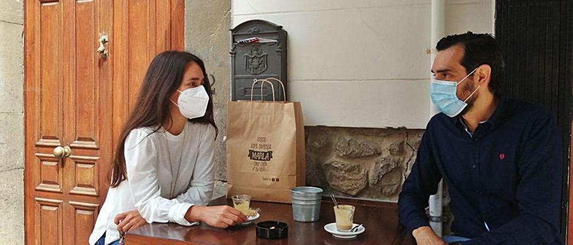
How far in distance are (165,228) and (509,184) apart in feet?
3.74

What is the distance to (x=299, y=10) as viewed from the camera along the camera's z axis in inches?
90.8

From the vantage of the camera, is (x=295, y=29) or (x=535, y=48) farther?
(x=295, y=29)

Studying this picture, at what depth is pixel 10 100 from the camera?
2939 millimetres

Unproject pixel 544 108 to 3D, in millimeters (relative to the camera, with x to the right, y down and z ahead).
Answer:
(844, -46, 1708)

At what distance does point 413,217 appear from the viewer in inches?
69.4

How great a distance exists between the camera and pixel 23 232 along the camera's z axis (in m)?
3.04

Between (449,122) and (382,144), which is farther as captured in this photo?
(382,144)

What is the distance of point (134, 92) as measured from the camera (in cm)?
273

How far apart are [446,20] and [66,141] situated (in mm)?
2093

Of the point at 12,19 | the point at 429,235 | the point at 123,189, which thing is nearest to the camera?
the point at 429,235

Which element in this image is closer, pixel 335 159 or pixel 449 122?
pixel 449 122

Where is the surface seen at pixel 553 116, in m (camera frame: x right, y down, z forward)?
(0.87, -0.02, 1.70)

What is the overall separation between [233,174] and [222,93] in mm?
446

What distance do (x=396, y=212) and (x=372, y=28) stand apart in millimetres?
762

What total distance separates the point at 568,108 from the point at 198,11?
65.1 inches

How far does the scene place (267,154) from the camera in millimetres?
2119

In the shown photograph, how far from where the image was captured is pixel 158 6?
2.65 meters

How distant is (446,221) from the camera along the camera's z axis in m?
2.14

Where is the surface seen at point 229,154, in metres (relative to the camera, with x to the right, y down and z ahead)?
(-0.24, 0.14, 2.19)

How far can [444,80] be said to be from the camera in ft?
5.85

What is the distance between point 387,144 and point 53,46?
1932 mm

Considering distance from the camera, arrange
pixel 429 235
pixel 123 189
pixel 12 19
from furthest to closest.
1. pixel 12 19
2. pixel 123 189
3. pixel 429 235
